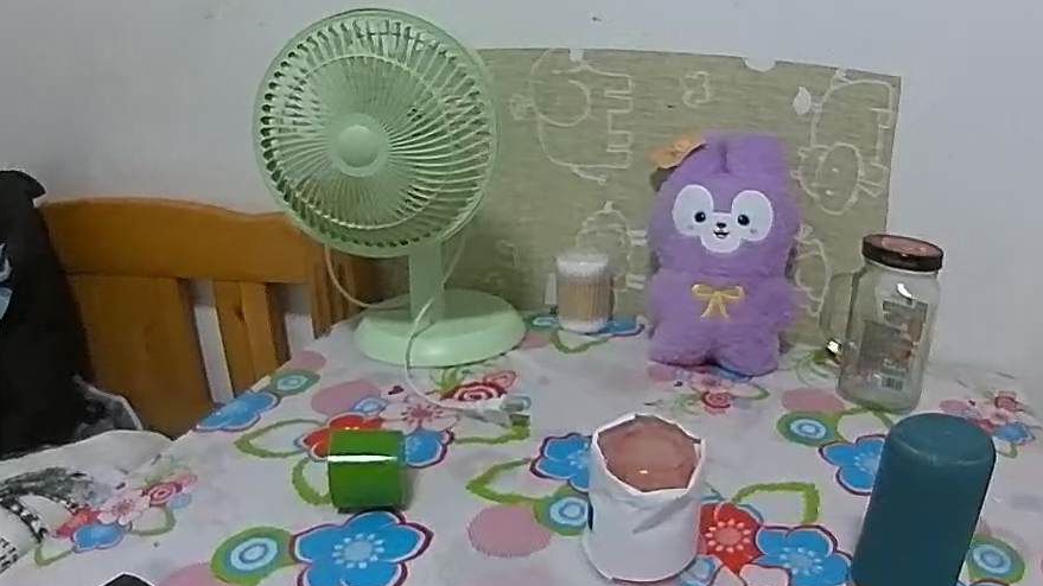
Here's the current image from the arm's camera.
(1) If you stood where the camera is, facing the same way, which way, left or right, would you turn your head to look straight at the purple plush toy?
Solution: right
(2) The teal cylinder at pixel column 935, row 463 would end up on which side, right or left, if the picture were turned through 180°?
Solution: left
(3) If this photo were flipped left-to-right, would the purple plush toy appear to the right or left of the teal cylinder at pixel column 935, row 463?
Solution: right
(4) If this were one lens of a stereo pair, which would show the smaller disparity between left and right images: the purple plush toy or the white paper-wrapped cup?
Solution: the purple plush toy
